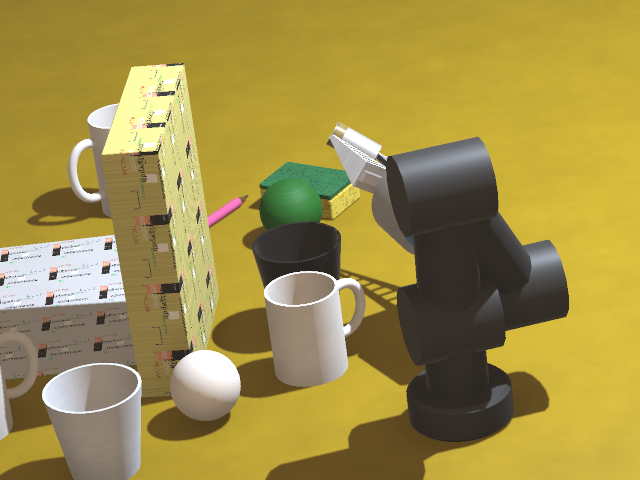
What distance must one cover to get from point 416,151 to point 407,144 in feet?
2.27

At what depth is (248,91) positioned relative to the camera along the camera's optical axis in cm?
332.4

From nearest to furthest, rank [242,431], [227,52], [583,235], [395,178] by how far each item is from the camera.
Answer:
[395,178], [242,431], [583,235], [227,52]

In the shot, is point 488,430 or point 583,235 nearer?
point 488,430

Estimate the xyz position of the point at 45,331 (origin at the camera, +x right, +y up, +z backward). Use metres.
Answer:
(-0.279, -0.093, -2.837)

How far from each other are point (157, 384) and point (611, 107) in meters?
0.74

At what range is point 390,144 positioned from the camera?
3.14m

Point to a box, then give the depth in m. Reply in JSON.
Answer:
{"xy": [160, 223], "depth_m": 2.603}

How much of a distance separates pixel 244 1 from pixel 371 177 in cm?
94.5

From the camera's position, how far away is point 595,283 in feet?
9.15

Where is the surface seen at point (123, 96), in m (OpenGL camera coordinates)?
(-0.189, 0.138, -2.690)

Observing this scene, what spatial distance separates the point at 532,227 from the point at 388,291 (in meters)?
0.19

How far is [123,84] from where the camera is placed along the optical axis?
338.9 centimetres

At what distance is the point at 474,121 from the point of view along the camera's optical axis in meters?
3.17

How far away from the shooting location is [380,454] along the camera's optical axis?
2545 mm

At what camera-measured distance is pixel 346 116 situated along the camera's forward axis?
322.6cm

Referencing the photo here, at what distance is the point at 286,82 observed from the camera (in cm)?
333.5

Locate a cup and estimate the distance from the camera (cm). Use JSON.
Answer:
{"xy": [97, 420], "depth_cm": 250.7}
